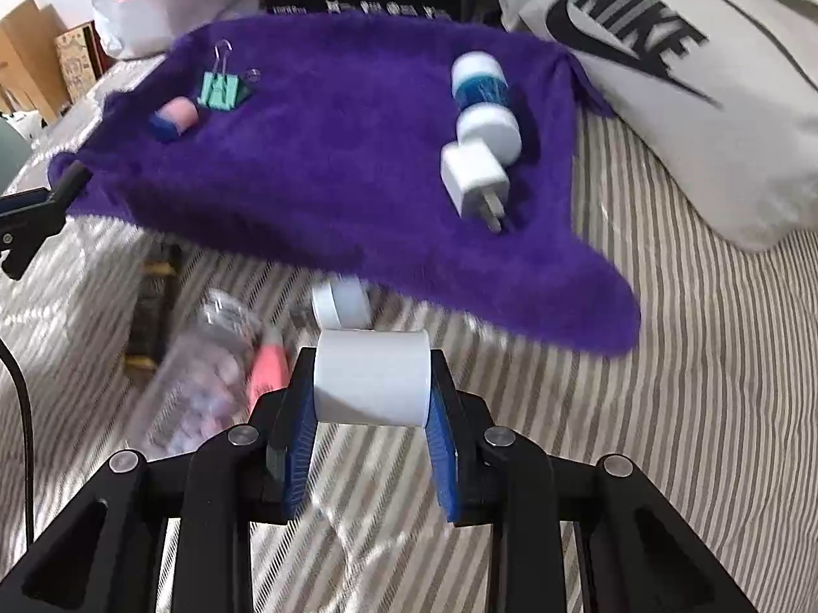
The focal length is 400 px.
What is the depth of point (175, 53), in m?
0.299
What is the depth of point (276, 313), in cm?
19.0
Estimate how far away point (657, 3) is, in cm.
14.9
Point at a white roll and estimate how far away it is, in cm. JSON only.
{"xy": [368, 378], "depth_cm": 10.1}
